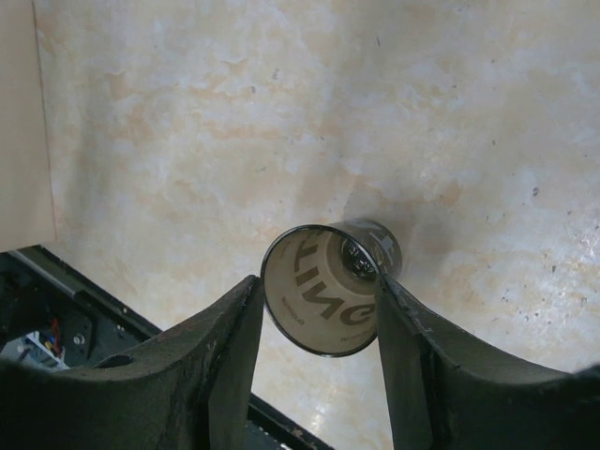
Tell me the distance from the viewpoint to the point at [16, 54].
465 mm

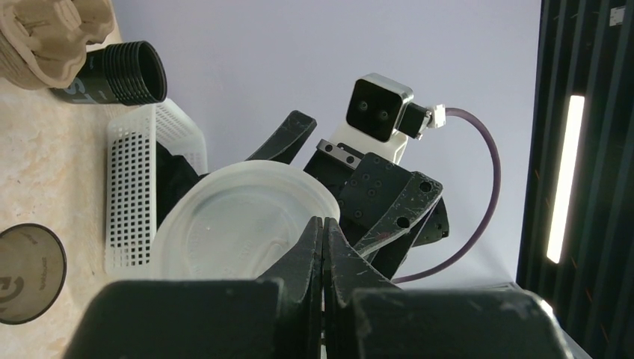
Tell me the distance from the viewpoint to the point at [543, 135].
2299 mm

